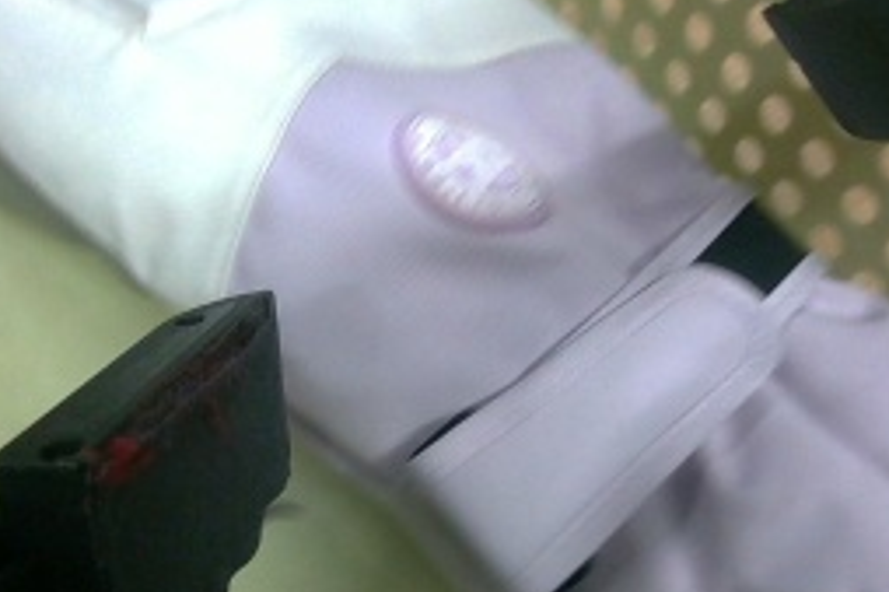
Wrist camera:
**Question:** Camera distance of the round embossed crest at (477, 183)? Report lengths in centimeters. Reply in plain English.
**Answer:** Relative to the camera, the round embossed crest at (477, 183) sits at a depth of 13.4 centimeters.

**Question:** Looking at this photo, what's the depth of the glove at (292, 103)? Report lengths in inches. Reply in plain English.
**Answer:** The glove at (292, 103) appears at a camera distance of 5.2 inches.

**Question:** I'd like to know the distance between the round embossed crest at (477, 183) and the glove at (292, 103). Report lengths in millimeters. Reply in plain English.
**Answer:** distance from the round embossed crest at (477, 183) to the glove at (292, 103) is roughly 35 millimeters

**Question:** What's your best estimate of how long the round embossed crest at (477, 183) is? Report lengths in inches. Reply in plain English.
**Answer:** Measured along its longest side, the round embossed crest at (477, 183) is about 1.1 inches.

